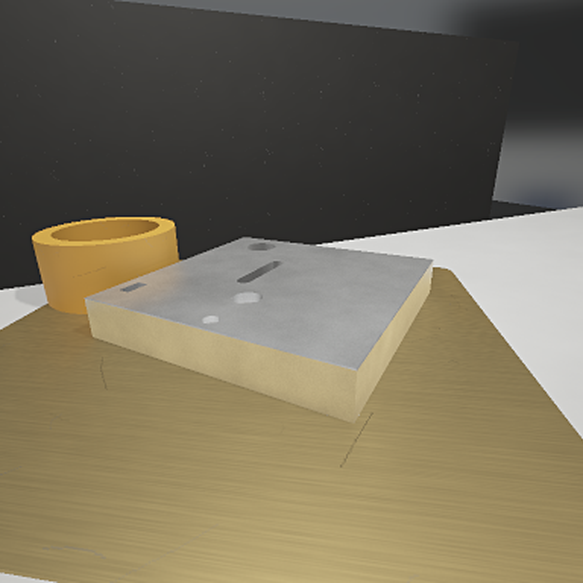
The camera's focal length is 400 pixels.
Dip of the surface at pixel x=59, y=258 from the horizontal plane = 90°
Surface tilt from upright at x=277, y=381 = 0°
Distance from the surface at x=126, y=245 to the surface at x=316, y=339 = 6.1 inches
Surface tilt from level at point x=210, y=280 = 0°
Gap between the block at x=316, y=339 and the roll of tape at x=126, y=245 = 0.2 inches
